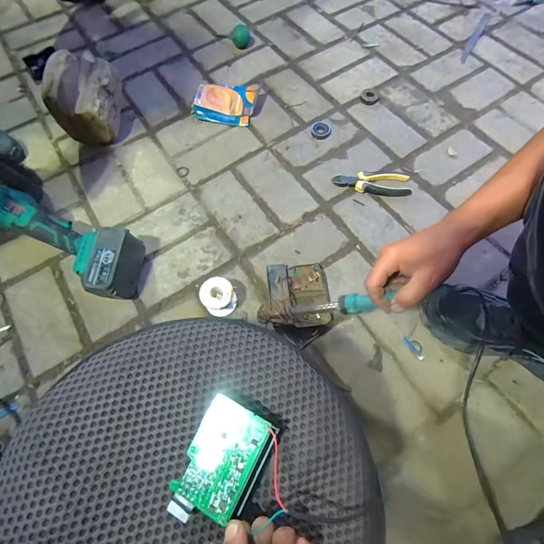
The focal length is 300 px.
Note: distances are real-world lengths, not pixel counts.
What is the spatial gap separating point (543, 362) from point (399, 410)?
8.15 inches

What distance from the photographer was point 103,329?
516 mm

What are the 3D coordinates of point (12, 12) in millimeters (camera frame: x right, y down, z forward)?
(-740, -741, 866)

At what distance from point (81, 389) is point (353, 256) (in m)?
0.461

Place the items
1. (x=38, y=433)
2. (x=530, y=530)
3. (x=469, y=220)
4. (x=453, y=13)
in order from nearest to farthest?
(x=38, y=433) → (x=469, y=220) → (x=530, y=530) → (x=453, y=13)

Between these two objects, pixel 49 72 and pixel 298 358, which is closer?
pixel 298 358

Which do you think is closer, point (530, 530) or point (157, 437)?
point (157, 437)

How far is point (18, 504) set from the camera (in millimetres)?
232

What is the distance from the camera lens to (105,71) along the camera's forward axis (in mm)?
638

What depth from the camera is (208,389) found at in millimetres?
270

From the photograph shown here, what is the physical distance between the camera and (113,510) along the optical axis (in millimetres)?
238

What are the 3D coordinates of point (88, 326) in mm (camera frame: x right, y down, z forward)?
(-314, 93, 514)

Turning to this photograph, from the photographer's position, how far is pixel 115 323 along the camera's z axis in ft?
1.706

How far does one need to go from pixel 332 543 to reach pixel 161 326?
231mm

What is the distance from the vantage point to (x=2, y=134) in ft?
2.163

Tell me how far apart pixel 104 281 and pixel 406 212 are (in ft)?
1.855

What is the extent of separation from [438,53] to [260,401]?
0.952m

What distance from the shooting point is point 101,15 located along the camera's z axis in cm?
85.0

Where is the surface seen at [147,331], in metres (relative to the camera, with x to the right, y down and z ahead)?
(-0.122, 0.059, 0.294)

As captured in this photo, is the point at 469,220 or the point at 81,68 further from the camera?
the point at 81,68

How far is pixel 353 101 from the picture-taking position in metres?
0.713

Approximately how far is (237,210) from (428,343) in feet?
1.391

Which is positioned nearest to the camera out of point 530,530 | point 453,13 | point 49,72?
point 530,530
